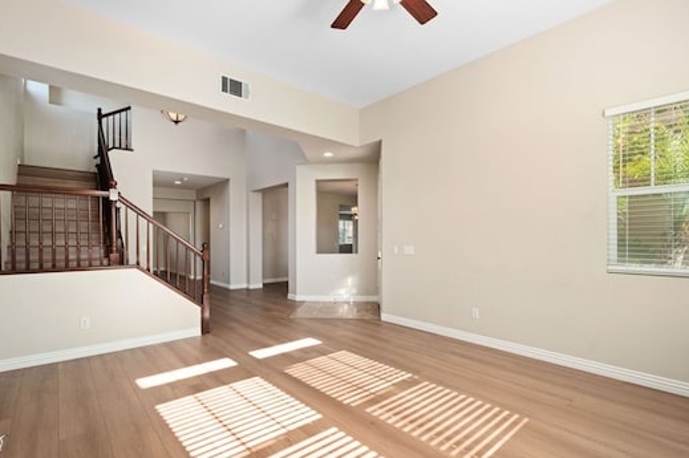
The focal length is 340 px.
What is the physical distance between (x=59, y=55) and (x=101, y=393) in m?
2.94

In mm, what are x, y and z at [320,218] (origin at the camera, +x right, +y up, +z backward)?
(-515, 215, -7127)

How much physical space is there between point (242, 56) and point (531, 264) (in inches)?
155

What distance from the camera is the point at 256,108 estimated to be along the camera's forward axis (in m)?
4.22

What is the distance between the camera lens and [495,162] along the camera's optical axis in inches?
151

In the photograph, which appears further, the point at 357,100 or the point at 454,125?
the point at 357,100

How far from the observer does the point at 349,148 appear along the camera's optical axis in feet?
18.5

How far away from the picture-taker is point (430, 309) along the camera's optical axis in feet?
14.7

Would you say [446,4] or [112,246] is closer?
[446,4]

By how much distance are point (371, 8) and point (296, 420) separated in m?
3.50

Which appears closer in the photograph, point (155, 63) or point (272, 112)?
point (155, 63)

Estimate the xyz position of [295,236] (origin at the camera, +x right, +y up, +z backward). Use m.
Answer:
(-1.06, -0.18, -7.19)

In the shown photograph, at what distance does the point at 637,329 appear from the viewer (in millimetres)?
2885

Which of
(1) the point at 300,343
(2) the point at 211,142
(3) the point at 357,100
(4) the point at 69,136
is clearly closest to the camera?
(1) the point at 300,343

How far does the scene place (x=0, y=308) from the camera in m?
3.12

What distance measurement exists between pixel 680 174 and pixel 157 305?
5.32 m

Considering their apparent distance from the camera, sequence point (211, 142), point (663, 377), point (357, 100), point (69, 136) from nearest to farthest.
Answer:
point (663, 377) < point (357, 100) < point (69, 136) < point (211, 142)

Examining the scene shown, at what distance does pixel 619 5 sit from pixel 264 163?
6721 mm

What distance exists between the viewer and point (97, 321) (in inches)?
143

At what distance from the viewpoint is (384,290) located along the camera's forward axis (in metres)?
5.13

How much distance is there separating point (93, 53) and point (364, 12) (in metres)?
2.55

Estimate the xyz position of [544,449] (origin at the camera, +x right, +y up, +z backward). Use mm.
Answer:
(1203, -1327, -1996)

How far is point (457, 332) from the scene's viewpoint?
164 inches
